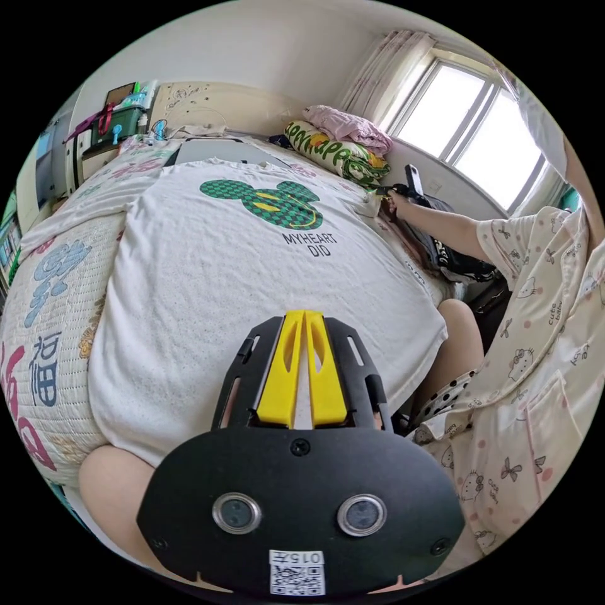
Quick sanity check: the point at <324, 305> more than 0.4 m out from the camera?
Options: No | Yes
Answer:
No
How far is the point at <324, 305> away from the white long sleeve shirt at <252, 271>?
Options: 0.04 m | 0.08 m | 0.24 m | 0.14 m
Answer:
0.14 m
Camera-wise, the white long sleeve shirt at <252, 271> or the point at <344, 167>, which is closer?
Options: the point at <344, 167> | the white long sleeve shirt at <252, 271>
Answer:
the white long sleeve shirt at <252, 271>
From the camera, how far is the point at <262, 227>?
Options: 0.37 m | 0.60 m
Answer:
0.37 m
Which is nearest the camera out of the point at <449, 282> and the point at <285, 196>?
Options: the point at <449, 282> | the point at <285, 196>
Answer:
the point at <285, 196>
Depth ordering question: the point at <279, 311> in front of the point at <353, 412> relative to the camera?
Options: No | Yes
Answer:
No
